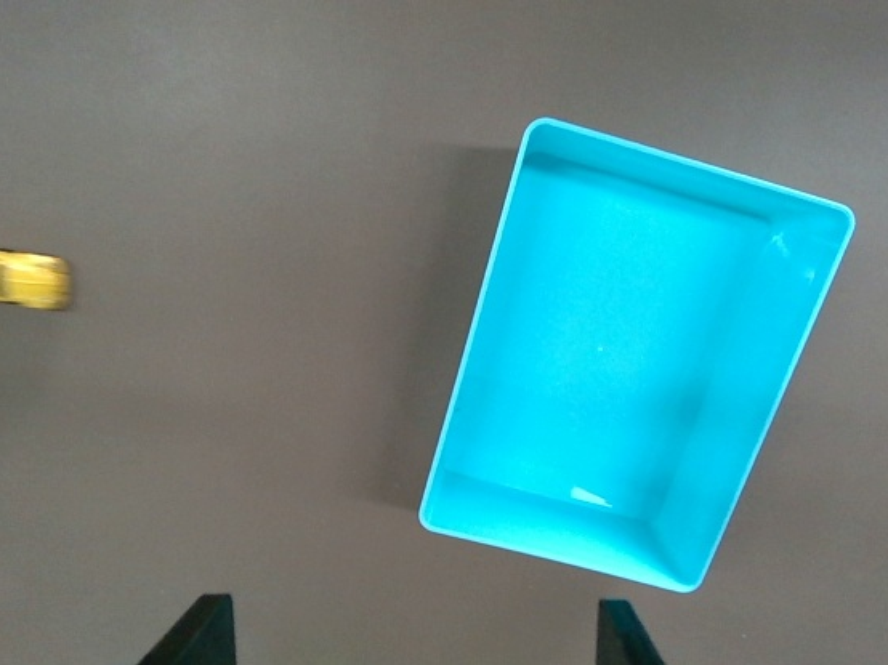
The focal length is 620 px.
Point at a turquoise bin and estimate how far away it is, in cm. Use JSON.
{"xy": [656, 281], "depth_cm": 53.8}
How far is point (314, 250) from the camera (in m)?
0.535
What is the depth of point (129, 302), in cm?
55.0
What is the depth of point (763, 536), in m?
0.605
